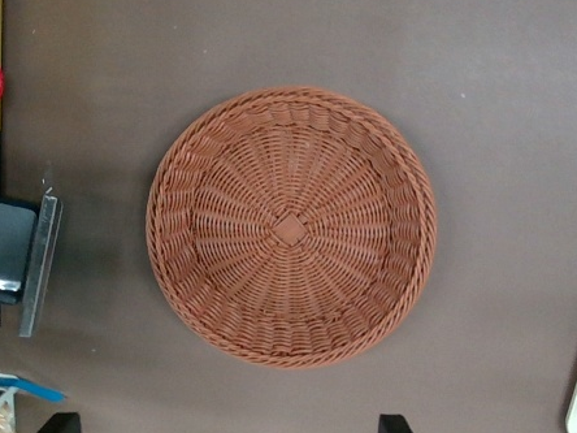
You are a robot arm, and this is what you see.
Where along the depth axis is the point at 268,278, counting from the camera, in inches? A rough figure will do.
22
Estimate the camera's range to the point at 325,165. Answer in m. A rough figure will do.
0.54
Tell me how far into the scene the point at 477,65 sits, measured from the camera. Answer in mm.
523
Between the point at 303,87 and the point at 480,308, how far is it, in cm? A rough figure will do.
32
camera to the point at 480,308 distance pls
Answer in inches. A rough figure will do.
23
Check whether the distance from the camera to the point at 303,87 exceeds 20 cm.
yes
